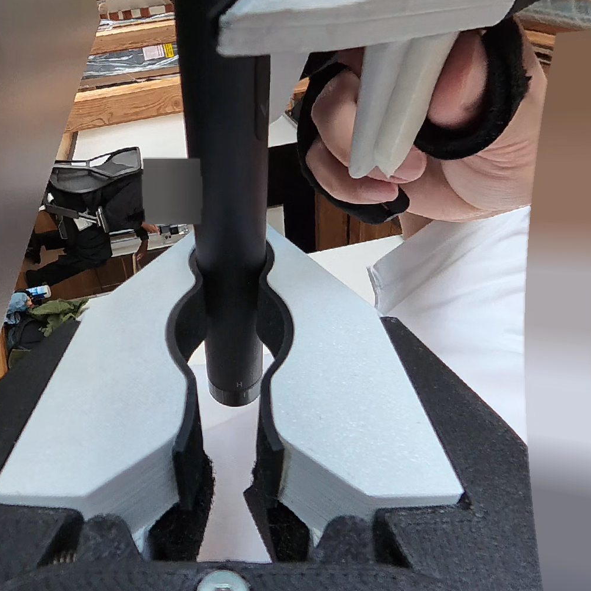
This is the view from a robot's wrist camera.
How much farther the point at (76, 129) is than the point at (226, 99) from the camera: 250 centimetres.
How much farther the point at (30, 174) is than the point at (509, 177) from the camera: 4 centimetres.
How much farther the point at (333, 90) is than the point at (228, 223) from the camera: 7 centimetres.
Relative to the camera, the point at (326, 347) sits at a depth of 9 centimetres.
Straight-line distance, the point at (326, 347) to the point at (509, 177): 12 centimetres.
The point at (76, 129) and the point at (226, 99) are 297 centimetres apart.
